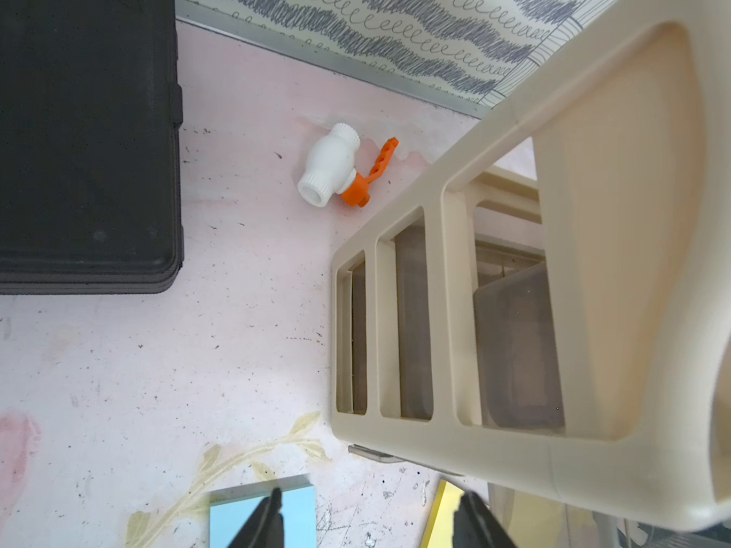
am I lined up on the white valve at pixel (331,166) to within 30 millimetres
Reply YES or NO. NO
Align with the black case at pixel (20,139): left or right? left
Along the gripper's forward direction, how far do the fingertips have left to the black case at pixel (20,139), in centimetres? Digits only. 15.0
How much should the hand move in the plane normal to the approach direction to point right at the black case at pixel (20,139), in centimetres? 18.9 left; 7.8 up
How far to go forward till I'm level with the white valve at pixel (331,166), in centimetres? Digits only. 28.0
